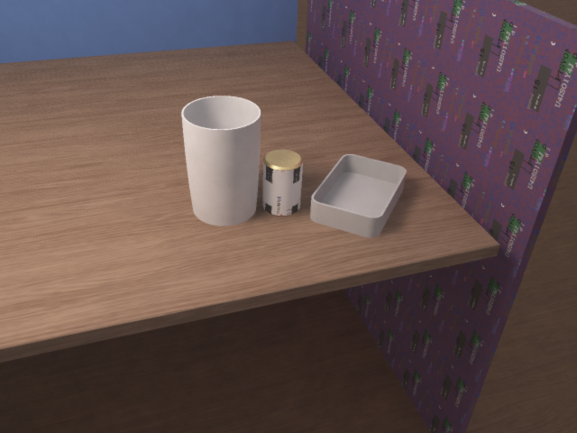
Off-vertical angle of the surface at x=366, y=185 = 90°
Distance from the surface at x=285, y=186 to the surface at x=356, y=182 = 21.1 cm
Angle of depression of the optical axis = 36°
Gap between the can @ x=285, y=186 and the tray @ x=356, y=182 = 2.5 cm
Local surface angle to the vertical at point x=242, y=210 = 4°
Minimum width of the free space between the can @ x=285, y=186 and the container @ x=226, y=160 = 0.7 cm
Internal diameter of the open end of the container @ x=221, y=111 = 13.2 cm
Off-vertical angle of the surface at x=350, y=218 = 0°
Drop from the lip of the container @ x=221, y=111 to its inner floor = 20.0 cm
